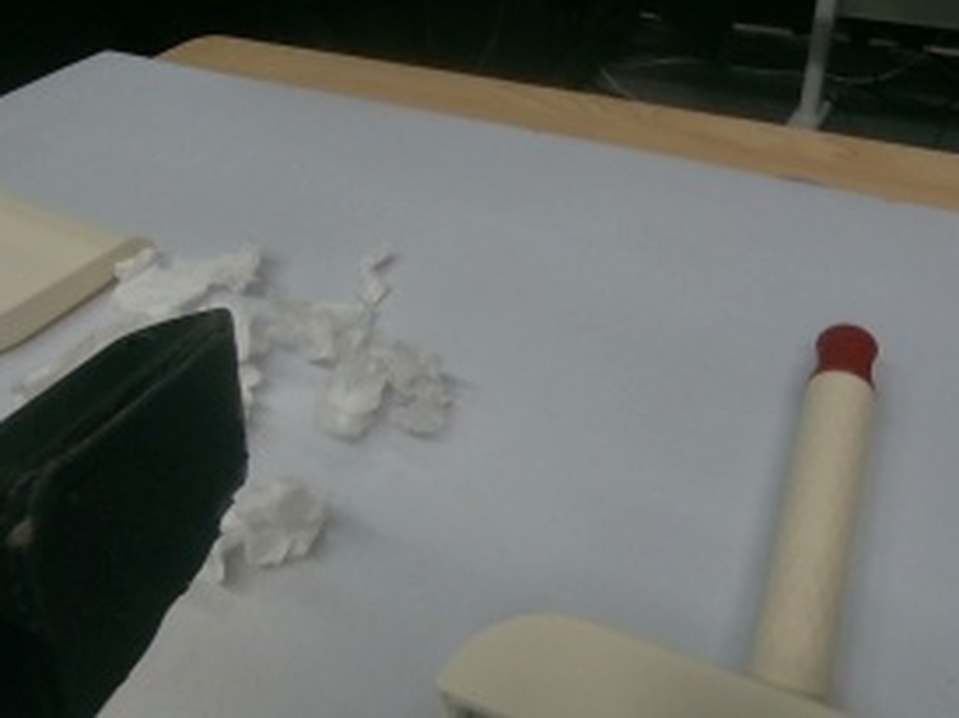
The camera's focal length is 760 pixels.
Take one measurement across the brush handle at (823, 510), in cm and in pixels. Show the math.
Physical span: about 2.0 cm
Edges: (783, 504), (852, 515)
Span in pixels = sqrt((852 - 783)^2 + (515 - 504)^2) = 70 px
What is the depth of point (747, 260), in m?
0.347
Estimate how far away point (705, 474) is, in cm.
25.7
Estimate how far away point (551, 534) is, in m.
0.243
